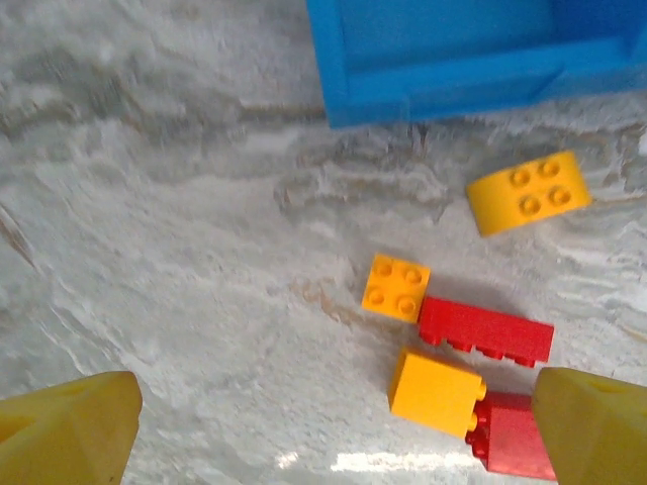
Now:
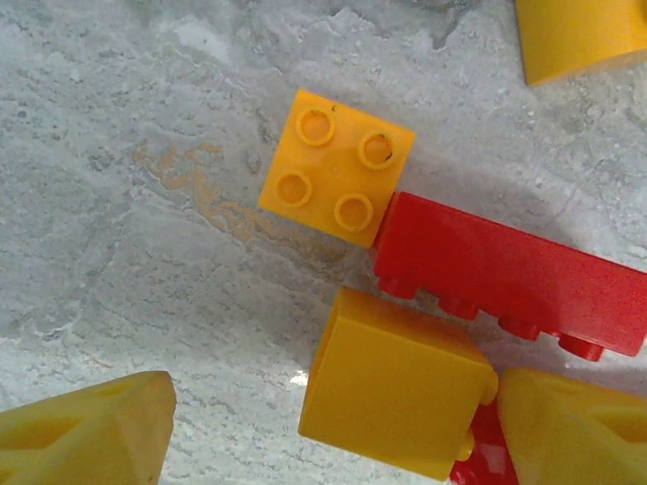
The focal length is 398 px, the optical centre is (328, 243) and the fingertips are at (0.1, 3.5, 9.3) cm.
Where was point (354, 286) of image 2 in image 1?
[409, 344]
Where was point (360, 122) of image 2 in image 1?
[405, 266]
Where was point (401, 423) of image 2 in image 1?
[441, 407]
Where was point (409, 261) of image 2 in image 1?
[436, 326]
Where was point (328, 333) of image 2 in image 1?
[400, 368]
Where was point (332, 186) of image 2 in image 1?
[395, 295]
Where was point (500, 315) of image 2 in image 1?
[483, 349]
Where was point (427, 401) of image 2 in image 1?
[451, 394]
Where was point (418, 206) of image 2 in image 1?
[436, 302]
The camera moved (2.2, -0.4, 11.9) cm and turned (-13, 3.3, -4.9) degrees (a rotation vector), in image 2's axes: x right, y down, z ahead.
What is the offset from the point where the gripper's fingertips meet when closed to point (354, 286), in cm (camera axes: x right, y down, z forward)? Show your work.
Same point in image 1: (409, 344)
Lens distortion: small, but the parallax is too slight for a reliable depth
Depth ≈ 12.3 cm
Right of the camera = (x - centre x) × depth / focal length = (354 - 328) × 12.3 / 398 = 0.8 cm
Down from the camera = (y - centre y) × depth / focal length = (286 - 243) × 12.3 / 398 = 1.3 cm
Offset = (right, down, depth) - fingertips = (0.8, 1.3, 12.3) - (0.1, 3.5, 9.3) = (0.7, -2.2, 3.0) cm
Between the fingers? no
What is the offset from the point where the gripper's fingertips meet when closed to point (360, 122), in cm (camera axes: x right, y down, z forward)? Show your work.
Same point in image 1: (405, 266)
Lens distortion: small
With the camera's turn undone = (405, 266) rotated by (13, -3.3, 4.9) degrees = (384, 181)
Parallax in y = 181 - 122 = 59 px
Pixels from centre = 181 - 243 = -62 px
Depth = (focal length × move down - pixels from centre × move ahead) / parallax = (398 × (-0.4) - (-62) × 11.9) / 59 = (-159.2 - (-737.8)) / 59 = 578.6 / 59 = 9.8 cm
Right of the camera = (x - centre x) × depth / focal length = (360 - 328) × 9.8 / 398 = 0.8 cm
Down from the camera = (y - centre y) × depth / focal length = (122 - 243) × 9.8 / 398 = -3.0 cm
Offset = (right, down, depth) - fingertips = (0.8, -3.0, 9.8) - (0.1, 3.5, 9.3) = (0.7, -6.5, 0.5) cm
Between the fingers? no
